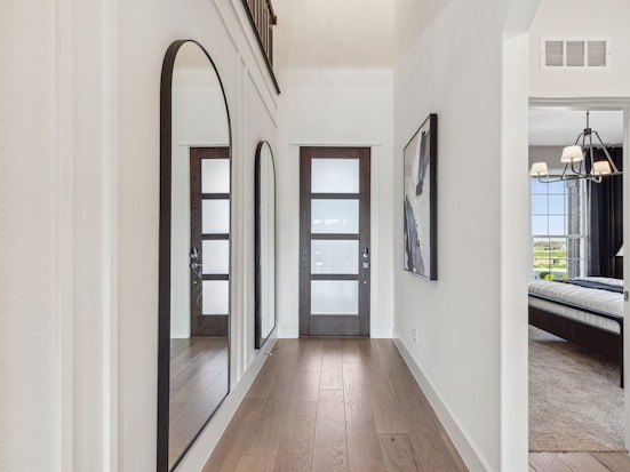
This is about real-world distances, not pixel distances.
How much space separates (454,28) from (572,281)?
4.31m

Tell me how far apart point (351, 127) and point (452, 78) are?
2.30m

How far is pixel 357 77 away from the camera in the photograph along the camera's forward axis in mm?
4472

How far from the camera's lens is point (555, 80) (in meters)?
2.08

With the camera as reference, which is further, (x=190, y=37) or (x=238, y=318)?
(x=238, y=318)

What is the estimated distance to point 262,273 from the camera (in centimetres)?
339

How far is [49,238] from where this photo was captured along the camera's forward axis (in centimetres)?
89

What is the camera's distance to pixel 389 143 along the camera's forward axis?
14.6 feet

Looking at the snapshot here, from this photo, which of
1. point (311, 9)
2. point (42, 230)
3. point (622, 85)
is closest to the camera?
point (42, 230)

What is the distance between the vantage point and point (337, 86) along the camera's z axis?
14.7ft

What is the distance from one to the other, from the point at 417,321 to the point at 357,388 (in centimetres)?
73

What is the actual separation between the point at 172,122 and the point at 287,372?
8.11ft

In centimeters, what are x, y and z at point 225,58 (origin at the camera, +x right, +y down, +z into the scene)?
(-53, -107, 231)

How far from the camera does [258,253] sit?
3184 mm

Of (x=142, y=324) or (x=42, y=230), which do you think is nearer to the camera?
(x=42, y=230)

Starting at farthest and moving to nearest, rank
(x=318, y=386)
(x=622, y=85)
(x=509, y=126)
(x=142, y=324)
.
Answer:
(x=318, y=386), (x=622, y=85), (x=509, y=126), (x=142, y=324)

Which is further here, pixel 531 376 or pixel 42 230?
pixel 531 376

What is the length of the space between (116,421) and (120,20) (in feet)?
3.85

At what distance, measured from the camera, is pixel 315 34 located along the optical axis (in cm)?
449

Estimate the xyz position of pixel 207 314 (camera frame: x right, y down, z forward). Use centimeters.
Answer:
(-53, 40, 193)

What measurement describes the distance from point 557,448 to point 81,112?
2.71m

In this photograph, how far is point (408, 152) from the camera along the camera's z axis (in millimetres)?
3350

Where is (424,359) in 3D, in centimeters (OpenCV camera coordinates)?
(84, 94, 284)
